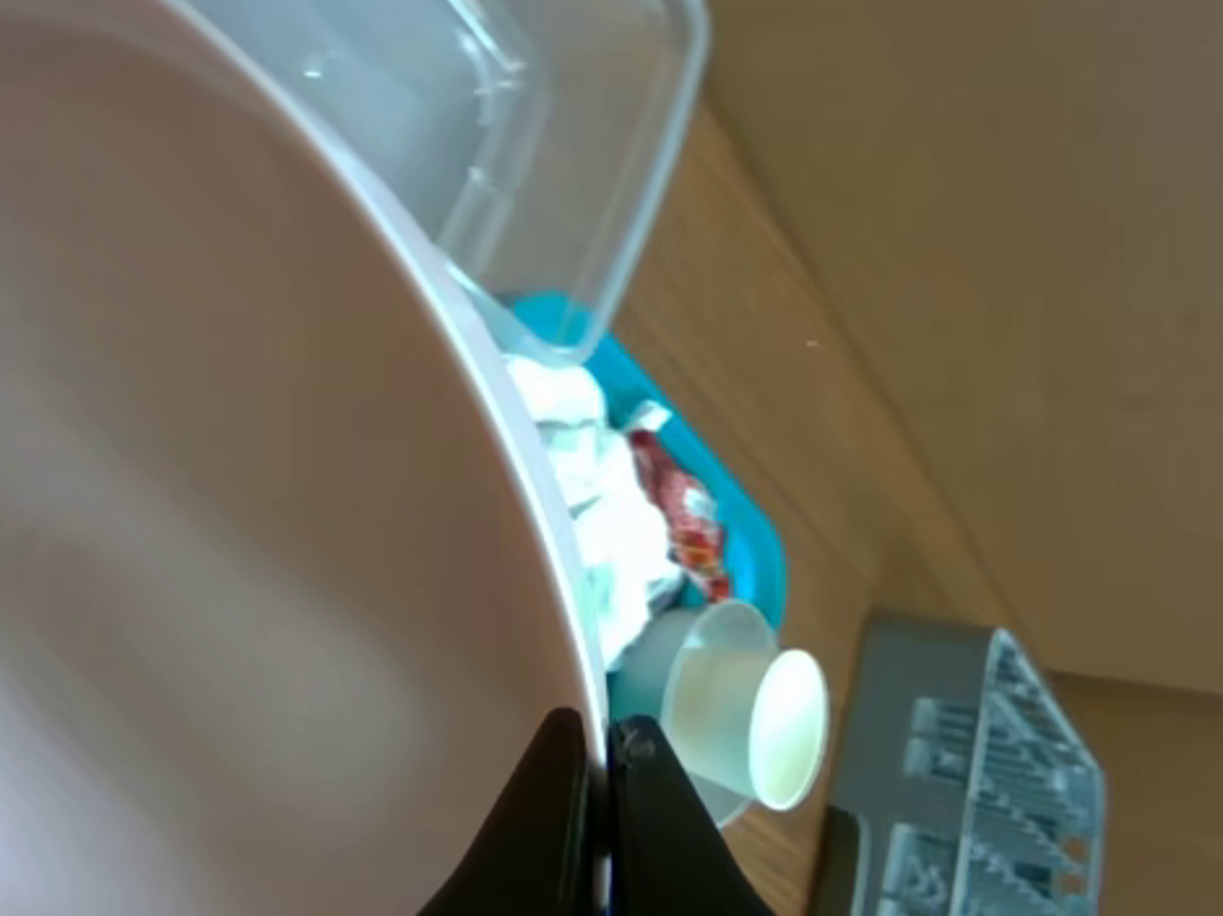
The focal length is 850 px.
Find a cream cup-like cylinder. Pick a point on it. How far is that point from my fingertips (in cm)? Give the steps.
Where the fingertips would meet: pixel (591, 749), depth ~ 9.5 cm
Cream cup-like cylinder: pixel (745, 719), depth ~ 39.8 cm
Forward = object depth - fingertip depth = 39.8 - 9.5 = 30.3 cm
Right of the fingertips ~ 6.9 cm
Down from the fingertips ~ 9.3 cm
Distance = sqrt(forward**2 + right**2 + down**2) = sqrt(30.3**2 + 6.9**2 + 9.3**2) = 32.4 cm
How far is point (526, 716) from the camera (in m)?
0.101
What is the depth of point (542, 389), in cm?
39.7
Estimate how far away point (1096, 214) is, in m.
0.497
